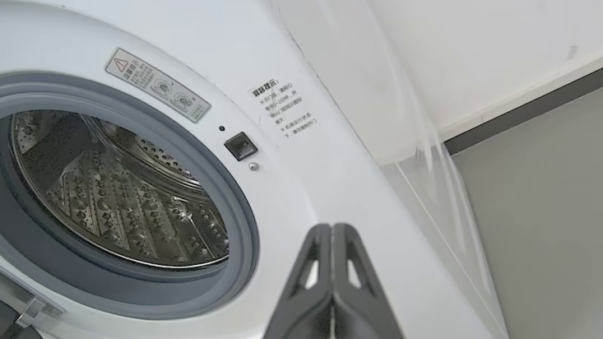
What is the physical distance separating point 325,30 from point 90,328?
524 mm

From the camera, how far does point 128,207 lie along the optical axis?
78.8 cm

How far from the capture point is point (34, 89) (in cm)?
36.3

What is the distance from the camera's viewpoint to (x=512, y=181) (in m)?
0.80

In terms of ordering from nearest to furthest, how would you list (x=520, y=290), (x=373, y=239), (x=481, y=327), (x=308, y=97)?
(x=308, y=97) → (x=373, y=239) → (x=481, y=327) → (x=520, y=290)

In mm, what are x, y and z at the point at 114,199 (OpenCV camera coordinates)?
(-349, 57, 777)

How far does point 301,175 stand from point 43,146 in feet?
1.46

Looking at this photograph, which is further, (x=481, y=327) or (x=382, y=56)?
(x=382, y=56)

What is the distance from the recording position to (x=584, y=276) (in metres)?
0.56

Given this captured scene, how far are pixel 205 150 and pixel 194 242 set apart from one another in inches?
18.19

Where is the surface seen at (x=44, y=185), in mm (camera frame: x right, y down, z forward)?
(-357, 23, 580)

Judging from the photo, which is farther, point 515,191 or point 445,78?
point 445,78

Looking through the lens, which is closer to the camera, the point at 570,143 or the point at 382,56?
the point at 382,56

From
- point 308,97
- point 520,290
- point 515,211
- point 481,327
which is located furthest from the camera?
point 515,211

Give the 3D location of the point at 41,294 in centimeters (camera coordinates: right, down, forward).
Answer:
(-35.1, 16.9, 54.6)

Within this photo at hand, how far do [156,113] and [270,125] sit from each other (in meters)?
0.11

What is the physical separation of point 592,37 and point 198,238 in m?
0.88

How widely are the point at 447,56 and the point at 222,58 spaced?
2.262ft

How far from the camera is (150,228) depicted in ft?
2.58

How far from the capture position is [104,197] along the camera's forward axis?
75.6 cm

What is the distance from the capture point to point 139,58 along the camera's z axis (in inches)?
13.16

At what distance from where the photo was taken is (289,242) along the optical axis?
427 millimetres

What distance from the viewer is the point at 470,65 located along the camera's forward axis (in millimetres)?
867
